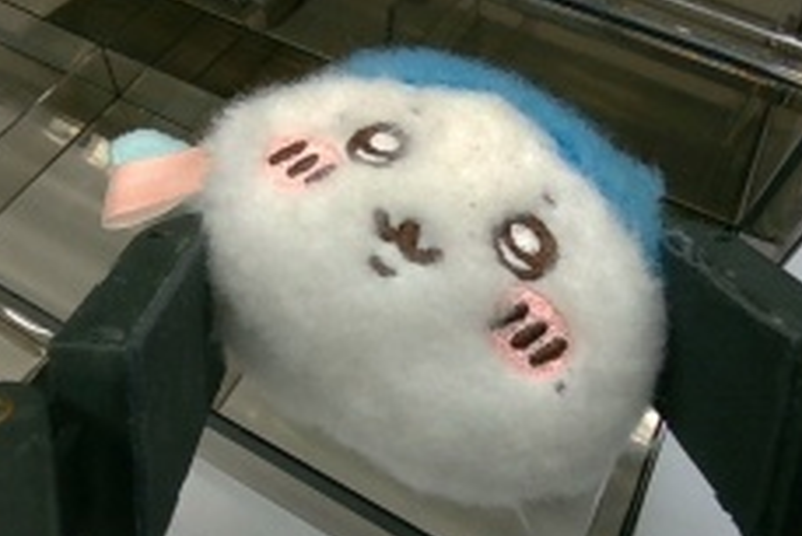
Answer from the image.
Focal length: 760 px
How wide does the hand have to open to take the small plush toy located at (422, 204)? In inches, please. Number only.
2.2

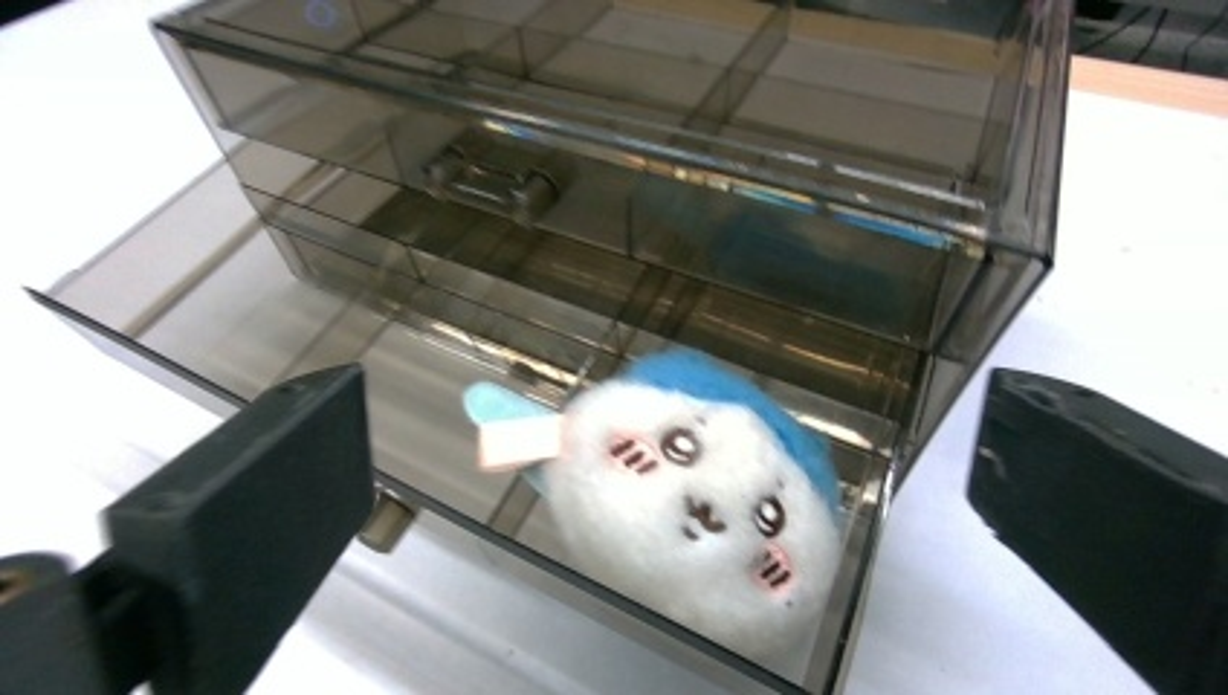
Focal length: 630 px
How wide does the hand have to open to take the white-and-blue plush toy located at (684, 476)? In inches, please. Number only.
1.9

